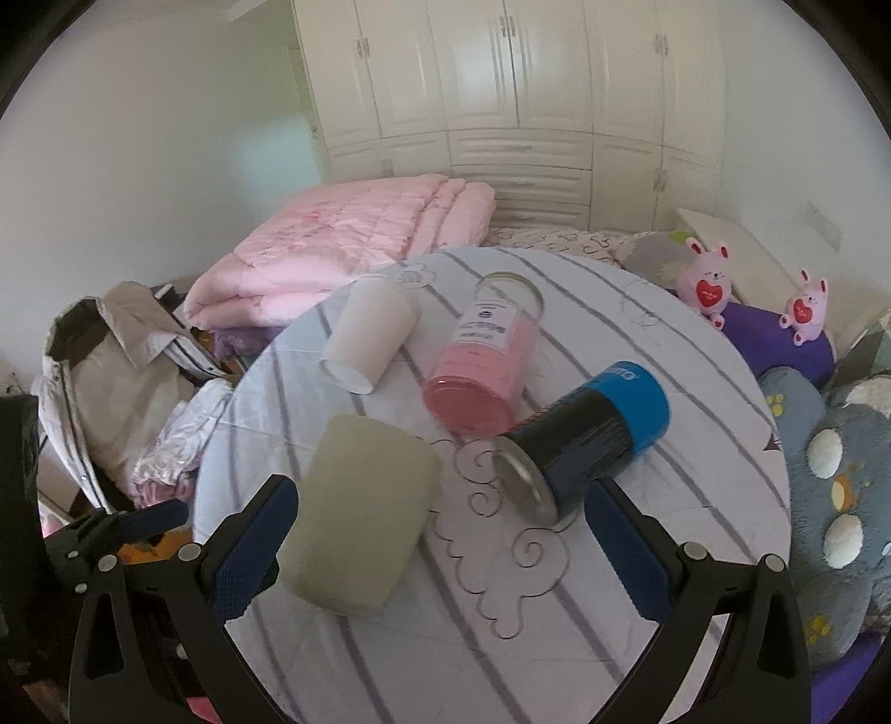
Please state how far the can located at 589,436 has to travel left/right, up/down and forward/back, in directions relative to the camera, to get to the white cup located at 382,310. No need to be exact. 13 cm left, 9 cm up, 11 cm forward
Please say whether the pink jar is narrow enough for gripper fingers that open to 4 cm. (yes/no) No
